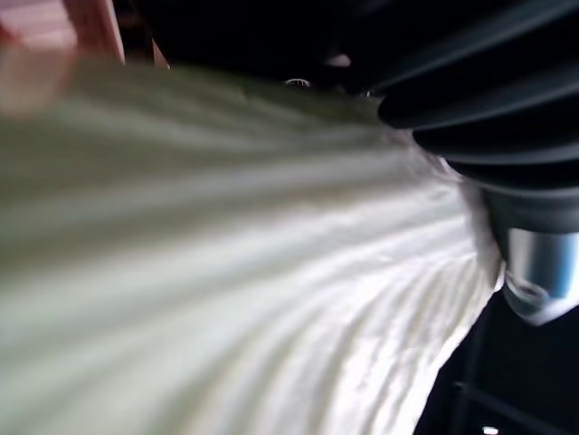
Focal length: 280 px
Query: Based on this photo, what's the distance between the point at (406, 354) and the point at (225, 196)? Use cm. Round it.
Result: 10
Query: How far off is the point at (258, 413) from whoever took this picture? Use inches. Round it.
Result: 3
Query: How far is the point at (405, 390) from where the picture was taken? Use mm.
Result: 116
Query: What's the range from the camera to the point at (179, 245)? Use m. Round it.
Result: 0.07
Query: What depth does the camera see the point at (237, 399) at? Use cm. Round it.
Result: 7
